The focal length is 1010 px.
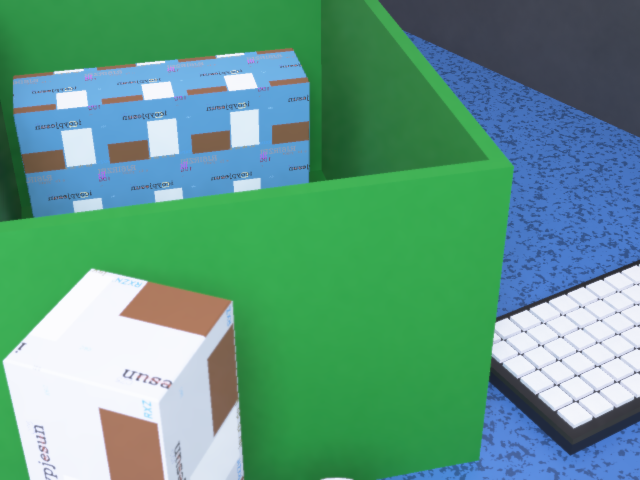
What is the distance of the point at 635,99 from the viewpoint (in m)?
1.019

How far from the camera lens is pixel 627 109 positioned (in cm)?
103.1

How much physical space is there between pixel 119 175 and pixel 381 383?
299 millimetres

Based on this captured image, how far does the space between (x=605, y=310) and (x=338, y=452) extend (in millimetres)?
260

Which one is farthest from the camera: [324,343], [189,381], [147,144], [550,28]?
[550,28]

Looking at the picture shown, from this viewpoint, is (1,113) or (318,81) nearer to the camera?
(1,113)

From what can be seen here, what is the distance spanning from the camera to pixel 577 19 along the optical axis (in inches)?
41.06

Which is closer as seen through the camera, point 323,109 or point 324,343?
point 324,343

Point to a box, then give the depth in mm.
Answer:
(162, 130), 772 mm

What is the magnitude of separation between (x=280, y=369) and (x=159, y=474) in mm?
164

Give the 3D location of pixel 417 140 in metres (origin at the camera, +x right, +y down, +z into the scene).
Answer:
(0.064, -0.065, 0.664)

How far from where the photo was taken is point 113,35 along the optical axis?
0.851m

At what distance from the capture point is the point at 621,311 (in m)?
0.764

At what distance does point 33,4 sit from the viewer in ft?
2.694

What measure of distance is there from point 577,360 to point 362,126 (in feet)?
0.799

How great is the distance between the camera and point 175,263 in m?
0.521

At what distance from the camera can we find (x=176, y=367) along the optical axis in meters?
0.413

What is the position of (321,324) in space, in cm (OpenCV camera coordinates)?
(0.1, 4.7, 56.6)
